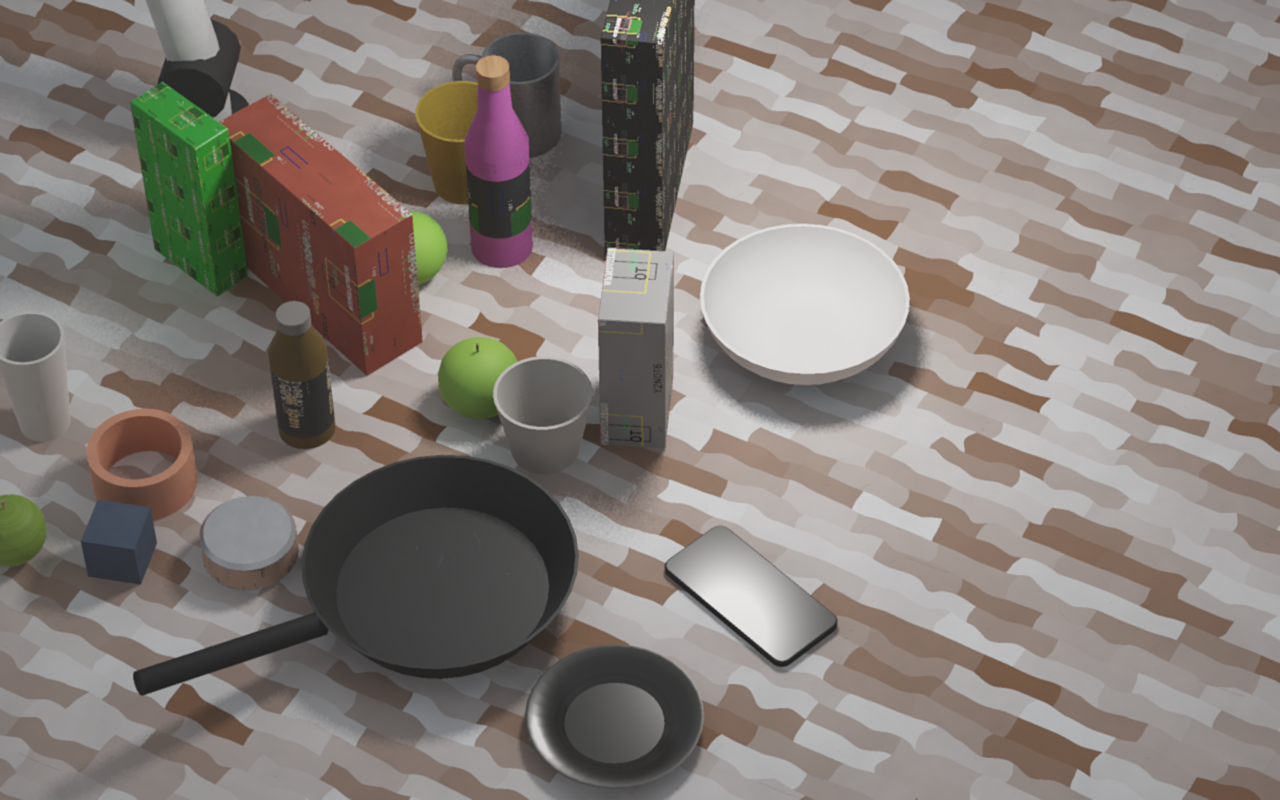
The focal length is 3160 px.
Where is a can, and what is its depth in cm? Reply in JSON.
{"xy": [249, 542], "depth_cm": 276.2}
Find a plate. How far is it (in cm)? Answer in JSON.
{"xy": [614, 716], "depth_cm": 267.1}
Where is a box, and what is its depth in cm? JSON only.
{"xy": [190, 188], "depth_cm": 292.3}
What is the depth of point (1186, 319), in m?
2.987
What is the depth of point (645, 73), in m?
2.857
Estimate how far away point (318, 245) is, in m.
2.877
